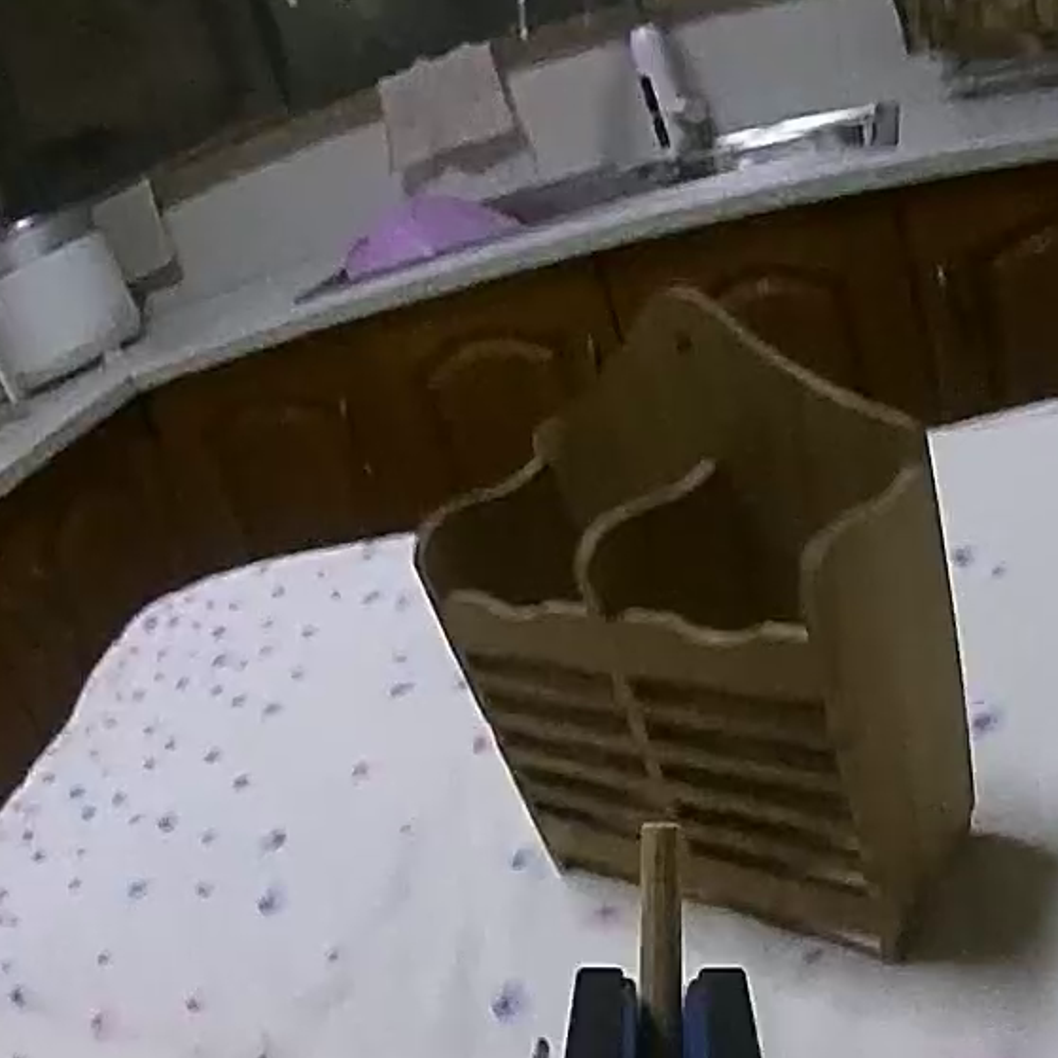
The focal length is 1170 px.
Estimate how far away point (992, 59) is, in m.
1.389
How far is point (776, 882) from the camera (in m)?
0.353
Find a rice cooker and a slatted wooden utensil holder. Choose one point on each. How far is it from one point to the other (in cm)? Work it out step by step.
Rice cooker: at (48, 286), depth ~ 160.5 cm
Slatted wooden utensil holder: at (636, 593), depth ~ 32.9 cm
Gap in the image plane ~ 114.0 cm
Depth gap = 160.5 - 32.9 = 127.6 cm
Distance = sqrt(gap in the image plane**2 + depth gap**2) = sqrt(114.0**2 + 127.6**2) = 171.1 cm
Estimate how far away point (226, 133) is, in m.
1.953
